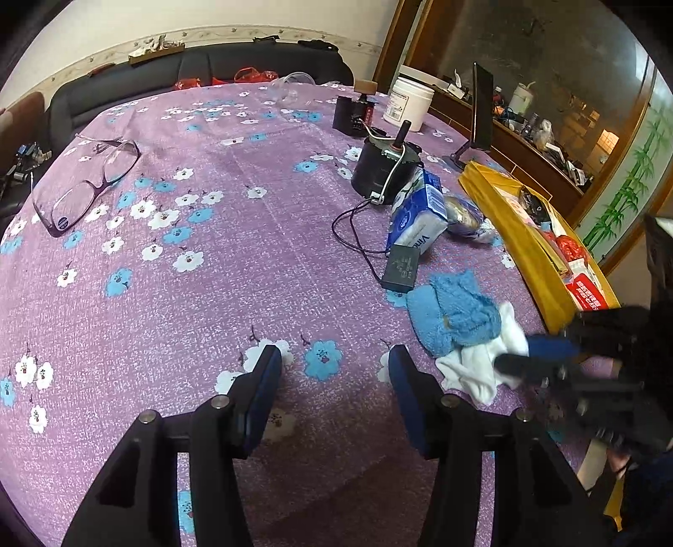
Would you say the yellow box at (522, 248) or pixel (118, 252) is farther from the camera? That's the yellow box at (522, 248).
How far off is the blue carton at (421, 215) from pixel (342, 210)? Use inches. Around 3.2 in.
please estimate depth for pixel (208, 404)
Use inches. About 2.9 in.
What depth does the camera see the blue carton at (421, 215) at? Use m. It's about 0.165 m away.
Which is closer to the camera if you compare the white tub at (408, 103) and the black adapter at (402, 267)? The black adapter.
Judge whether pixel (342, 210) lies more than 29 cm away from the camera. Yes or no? no
